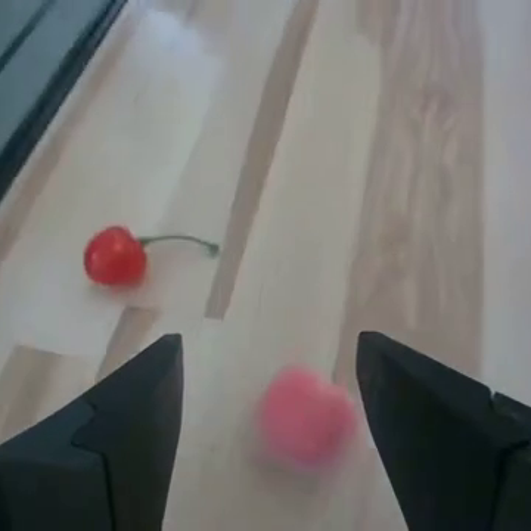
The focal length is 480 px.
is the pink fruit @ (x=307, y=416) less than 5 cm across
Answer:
Yes
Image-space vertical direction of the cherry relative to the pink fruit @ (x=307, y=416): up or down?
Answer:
Up
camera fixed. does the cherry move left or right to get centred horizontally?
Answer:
Right
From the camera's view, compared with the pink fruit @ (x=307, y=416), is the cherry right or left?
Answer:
Left
